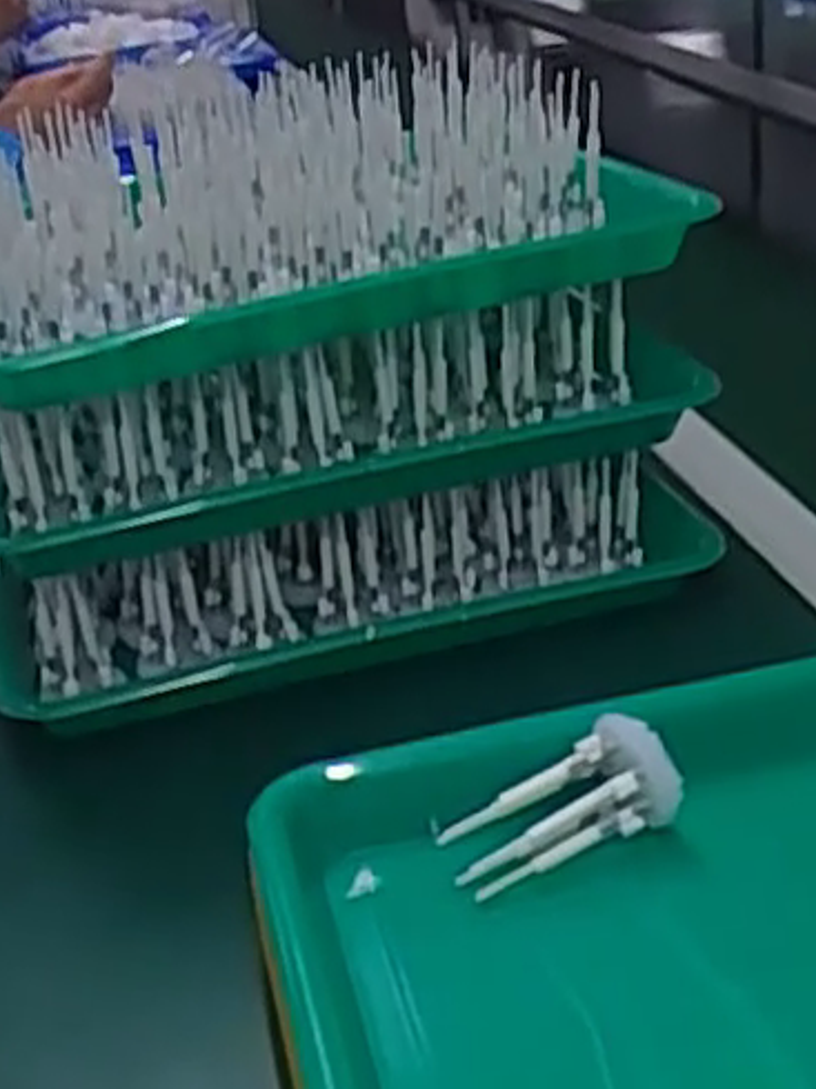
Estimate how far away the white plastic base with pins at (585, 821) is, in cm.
46.7
